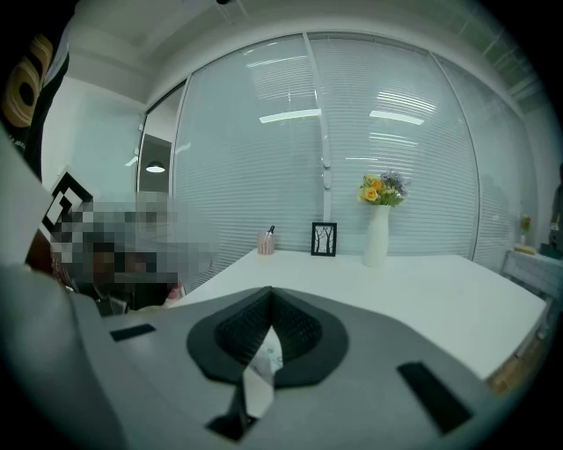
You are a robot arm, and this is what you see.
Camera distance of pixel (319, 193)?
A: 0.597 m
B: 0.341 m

A

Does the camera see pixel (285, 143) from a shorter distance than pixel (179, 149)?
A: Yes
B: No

A

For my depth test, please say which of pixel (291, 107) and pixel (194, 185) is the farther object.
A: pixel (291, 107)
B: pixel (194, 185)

B

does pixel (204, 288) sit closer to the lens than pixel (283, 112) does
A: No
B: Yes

B

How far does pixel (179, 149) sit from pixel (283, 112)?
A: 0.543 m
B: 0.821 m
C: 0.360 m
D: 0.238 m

B

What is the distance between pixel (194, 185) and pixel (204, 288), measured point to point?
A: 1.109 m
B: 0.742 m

B

